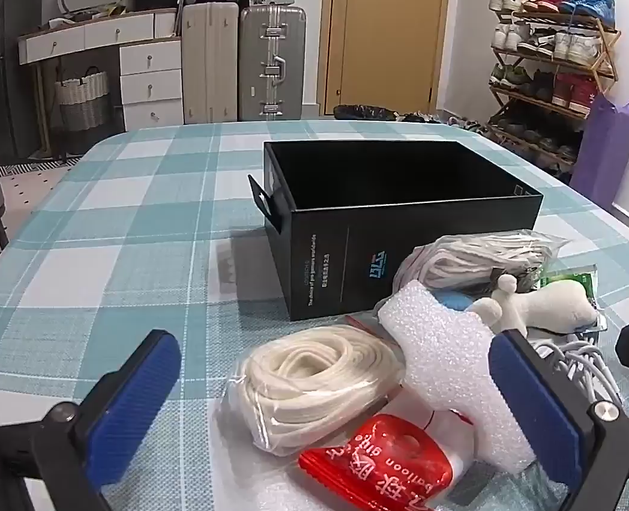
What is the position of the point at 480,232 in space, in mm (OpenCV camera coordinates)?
(105, -13, 217)

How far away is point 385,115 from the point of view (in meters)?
1.35

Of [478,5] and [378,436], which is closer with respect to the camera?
[378,436]

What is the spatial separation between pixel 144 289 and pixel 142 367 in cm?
16.2

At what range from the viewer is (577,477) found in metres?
0.05

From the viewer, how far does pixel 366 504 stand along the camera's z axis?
115 mm

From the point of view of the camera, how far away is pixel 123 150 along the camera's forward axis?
0.47 meters

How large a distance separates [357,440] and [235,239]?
197 millimetres

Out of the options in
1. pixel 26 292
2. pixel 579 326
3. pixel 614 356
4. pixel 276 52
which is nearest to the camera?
pixel 579 326

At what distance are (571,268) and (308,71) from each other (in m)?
2.33

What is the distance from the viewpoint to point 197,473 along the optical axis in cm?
13.4

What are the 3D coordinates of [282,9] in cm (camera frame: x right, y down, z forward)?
(-18.1, -123.4, 156.1)

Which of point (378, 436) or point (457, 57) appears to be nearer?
point (378, 436)

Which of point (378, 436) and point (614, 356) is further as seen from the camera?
point (614, 356)

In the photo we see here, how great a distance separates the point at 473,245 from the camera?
188 millimetres

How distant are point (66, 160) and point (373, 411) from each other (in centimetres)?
215.9

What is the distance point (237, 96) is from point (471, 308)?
1923mm

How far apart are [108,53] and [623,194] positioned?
276.8 centimetres

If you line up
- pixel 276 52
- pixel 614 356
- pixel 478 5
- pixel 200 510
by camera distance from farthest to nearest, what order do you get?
pixel 478 5 > pixel 276 52 > pixel 614 356 > pixel 200 510

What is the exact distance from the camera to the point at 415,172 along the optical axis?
31.2cm

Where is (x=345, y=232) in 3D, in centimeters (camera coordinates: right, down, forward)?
(1.6, -1.2, 19.1)

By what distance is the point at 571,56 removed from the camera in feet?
3.51

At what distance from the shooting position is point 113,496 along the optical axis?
0.12 m
